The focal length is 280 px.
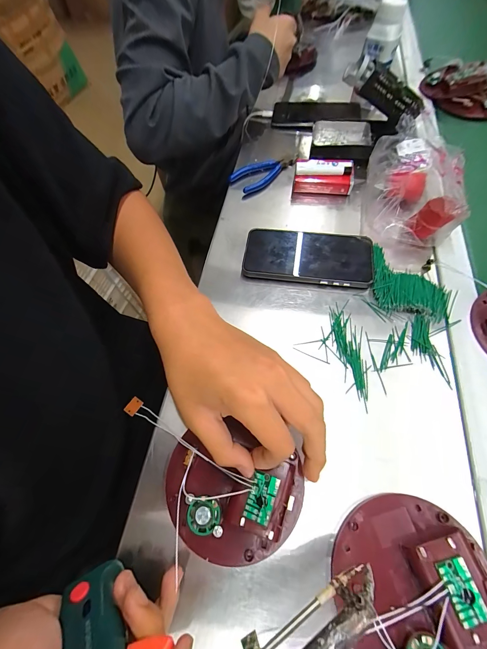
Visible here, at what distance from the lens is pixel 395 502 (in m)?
0.24

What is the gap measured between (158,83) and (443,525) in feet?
2.05

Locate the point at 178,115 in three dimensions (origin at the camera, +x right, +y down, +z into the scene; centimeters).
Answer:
(-10.5, -33.8, 45.4)

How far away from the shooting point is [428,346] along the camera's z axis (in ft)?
1.00

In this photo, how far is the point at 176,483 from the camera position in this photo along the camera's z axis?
25.5 cm

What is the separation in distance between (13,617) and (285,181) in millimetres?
538

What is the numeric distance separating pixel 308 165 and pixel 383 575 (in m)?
0.48

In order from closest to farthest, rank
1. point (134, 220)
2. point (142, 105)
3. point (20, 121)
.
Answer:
point (20, 121)
point (134, 220)
point (142, 105)

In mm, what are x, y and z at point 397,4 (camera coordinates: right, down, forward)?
(211, -439, 385)

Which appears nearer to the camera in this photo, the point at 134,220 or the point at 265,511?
the point at 265,511

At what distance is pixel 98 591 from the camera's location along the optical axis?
19.3 cm

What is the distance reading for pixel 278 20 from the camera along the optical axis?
0.45 m

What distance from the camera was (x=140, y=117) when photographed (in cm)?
42.8

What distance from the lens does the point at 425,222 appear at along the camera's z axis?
0.35 m

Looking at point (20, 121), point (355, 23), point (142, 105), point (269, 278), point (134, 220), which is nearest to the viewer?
point (20, 121)

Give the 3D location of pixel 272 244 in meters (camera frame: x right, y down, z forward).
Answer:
(0.039, -0.107, 0.372)

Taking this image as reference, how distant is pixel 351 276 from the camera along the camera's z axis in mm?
340

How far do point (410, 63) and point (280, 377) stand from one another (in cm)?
81.8

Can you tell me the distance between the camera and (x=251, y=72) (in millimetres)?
476

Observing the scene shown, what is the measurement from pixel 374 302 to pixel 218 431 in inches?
9.42

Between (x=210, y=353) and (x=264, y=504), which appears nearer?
(x=210, y=353)

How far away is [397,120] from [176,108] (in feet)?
1.11

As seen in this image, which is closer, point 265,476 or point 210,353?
point 210,353
